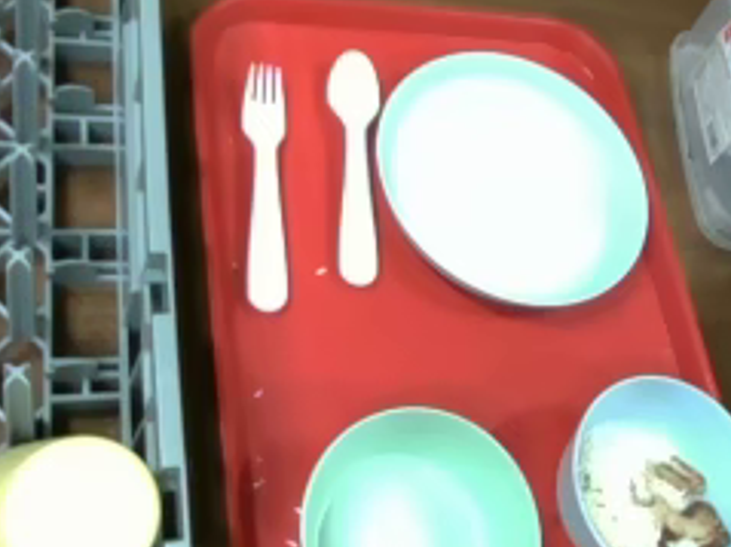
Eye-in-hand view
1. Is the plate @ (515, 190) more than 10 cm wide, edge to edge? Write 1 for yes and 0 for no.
1
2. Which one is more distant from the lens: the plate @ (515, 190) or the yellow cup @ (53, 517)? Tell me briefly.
The plate, by depth.
